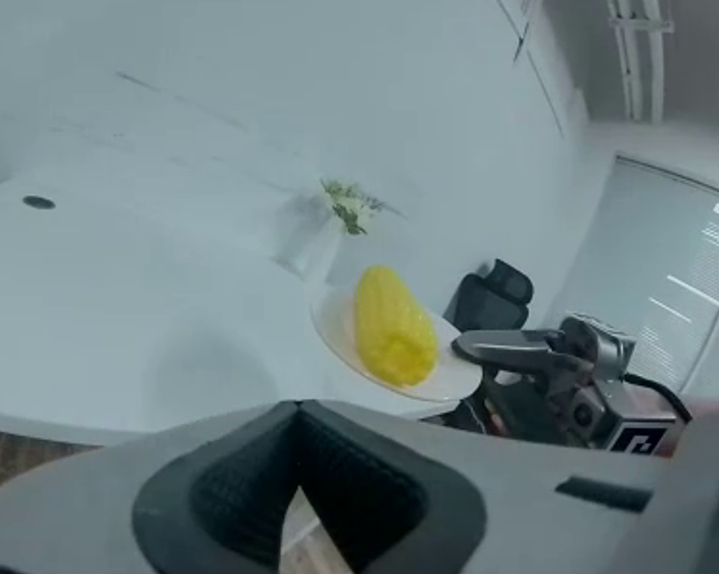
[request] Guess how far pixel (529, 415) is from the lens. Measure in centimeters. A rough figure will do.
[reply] Approx. 23cm
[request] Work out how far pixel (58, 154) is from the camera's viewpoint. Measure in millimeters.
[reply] Approx. 376mm
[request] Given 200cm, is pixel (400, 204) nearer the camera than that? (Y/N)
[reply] Y
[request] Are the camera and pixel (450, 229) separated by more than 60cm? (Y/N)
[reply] Y
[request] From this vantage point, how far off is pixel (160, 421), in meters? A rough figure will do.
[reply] Approx. 0.20m
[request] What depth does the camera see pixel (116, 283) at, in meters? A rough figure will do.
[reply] Approx. 0.31m
